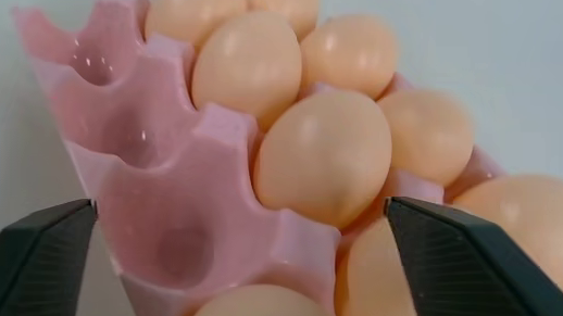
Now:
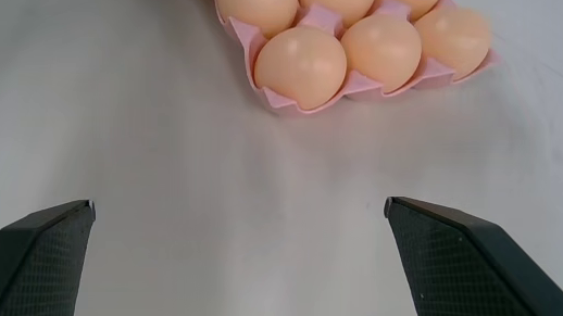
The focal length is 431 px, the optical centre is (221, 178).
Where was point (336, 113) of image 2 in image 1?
out of view
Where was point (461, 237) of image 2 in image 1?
on the gripper
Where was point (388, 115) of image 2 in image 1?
out of view
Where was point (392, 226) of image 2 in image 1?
on the gripper
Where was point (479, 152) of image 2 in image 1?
out of view
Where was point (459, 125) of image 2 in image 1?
out of view
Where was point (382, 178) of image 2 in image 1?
out of view
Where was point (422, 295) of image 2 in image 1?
on the gripper
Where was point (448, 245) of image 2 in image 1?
on the gripper
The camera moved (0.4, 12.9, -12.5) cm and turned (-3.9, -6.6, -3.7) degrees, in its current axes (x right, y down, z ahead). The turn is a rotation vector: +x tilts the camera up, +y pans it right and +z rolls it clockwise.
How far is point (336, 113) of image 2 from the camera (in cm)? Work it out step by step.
Match in image 1: out of view, so can't triangulate
Depth ≈ 23.7 cm
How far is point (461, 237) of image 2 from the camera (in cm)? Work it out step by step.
Match in image 1: it moves with the camera, so can't triangulate
Depth ≈ 7.3 cm
